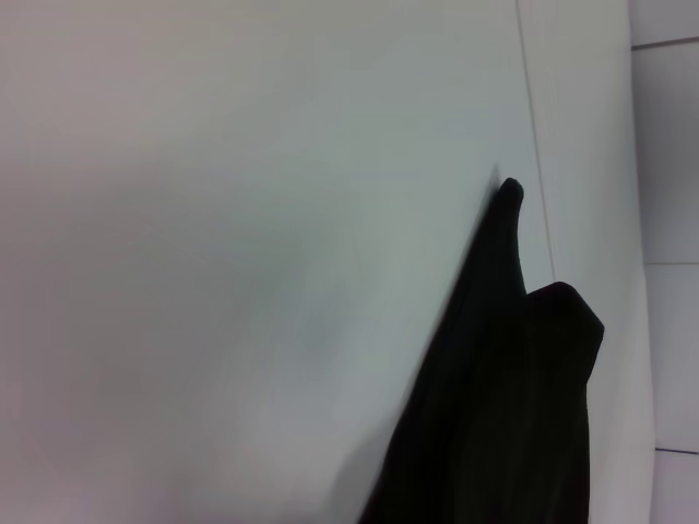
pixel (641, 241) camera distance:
1.052 m
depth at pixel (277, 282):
0.167 m
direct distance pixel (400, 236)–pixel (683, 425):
1.144 m
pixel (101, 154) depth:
0.119 m
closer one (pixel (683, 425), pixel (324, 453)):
pixel (324, 453)
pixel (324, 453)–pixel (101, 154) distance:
0.106 m
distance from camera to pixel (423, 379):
0.251 m
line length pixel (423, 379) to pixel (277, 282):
0.104 m
